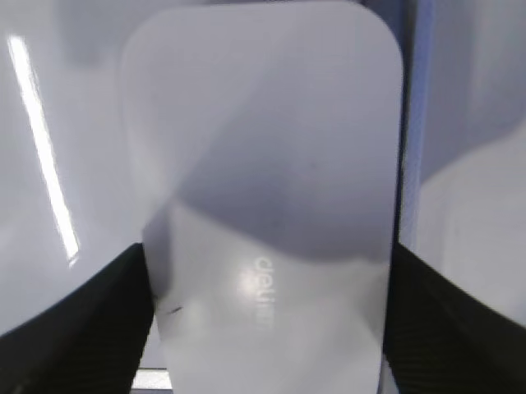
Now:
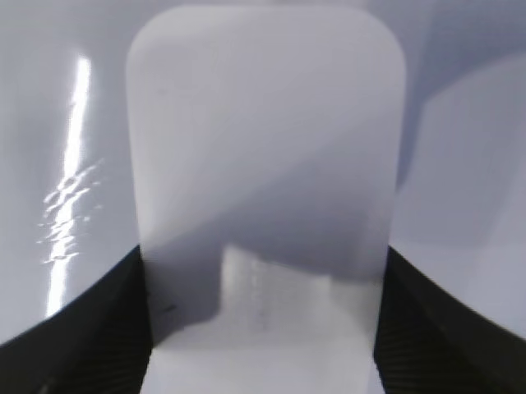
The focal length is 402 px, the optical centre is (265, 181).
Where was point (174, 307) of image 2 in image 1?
moved
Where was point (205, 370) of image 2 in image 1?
out of view
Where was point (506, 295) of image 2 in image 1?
out of view
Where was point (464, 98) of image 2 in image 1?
out of view
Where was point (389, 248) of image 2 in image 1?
on the gripper
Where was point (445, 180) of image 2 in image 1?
out of view
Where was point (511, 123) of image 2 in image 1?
out of view
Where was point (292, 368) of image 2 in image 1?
out of view
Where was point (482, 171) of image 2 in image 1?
out of view
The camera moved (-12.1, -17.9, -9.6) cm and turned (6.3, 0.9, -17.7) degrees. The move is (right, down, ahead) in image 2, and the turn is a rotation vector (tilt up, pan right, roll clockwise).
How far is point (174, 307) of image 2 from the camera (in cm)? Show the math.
Same point in image 1: it moved, so can't triangulate
Depth by eye: about 10.8 cm
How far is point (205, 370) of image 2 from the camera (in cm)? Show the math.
Same point in image 1: out of view, so can't triangulate
Depth by eye: about 11.6 cm
